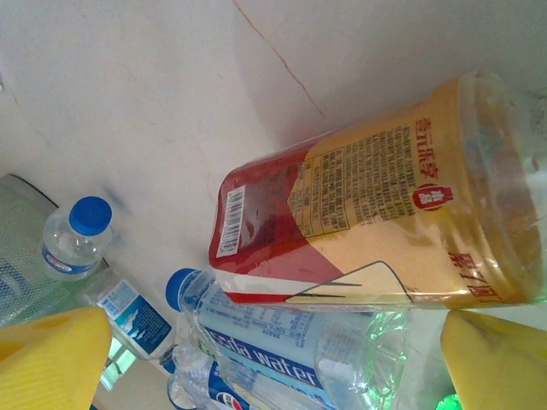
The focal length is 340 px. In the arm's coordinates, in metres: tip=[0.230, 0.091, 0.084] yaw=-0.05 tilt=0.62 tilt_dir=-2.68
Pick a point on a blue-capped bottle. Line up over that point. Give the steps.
Blue-capped bottle: pixel (79, 235)
Where the gripper would land: (292, 301)
Error right in the picture ≈ -0.213 m
Error up in the picture ≈ -0.120 m, after correcting for the viewing angle (in raw pixels, the point is above the landing spot)
Picture right, in the arm's axes = (cos(yaw), sin(yaw)) = (cos(-0.05), sin(-0.05)) = (0.999, -0.050)
Picture up, in the arm's axes = (-sin(yaw), cos(yaw)) = (0.050, 0.999)
Move = error right × picture right + error up × picture up = -0.213 × (0.999, -0.050) + (-0.120) × (0.050, 0.999) = (-0.219, -0.109) m
Goal = tip + move = (0.230, 0.091) + (-0.219, -0.109) = (0.011, -0.018) m
Length of the move = √((-0.219)² + (-0.109)²) = 0.245 m
Lined up to begin with (within 0.02 m)? 0.245 ≥ 0.02, so no
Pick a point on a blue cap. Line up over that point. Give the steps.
Blue cap: pixel (90, 217)
Where the gripper would land: (292, 301)
Error right in the picture ≈ -0.204 m
Error up in the picture ≈ -0.103 m, after correcting for the viewing angle (in raw pixels, the point is above the landing spot)
Picture right, in the arm's axes = (cos(yaw), sin(yaw)) = (cos(-0.05), sin(-0.05)) = (0.999, -0.050)
Picture up, in the arm's axes = (-sin(yaw), cos(yaw)) = (0.050, 0.999)
Move = error right × picture right + error up × picture up = -0.204 × (0.999, -0.050) + (-0.103) × (0.050, 0.999) = (-0.209, -0.093) m
Goal = tip + move = (0.230, 0.091) + (-0.209, -0.093) = (0.021, -0.002) m
Length of the move = √((-0.209)² + (-0.093)²) = 0.229 m
Lined up to begin with (within 0.02 m)? 0.229 ≥ 0.02, so no
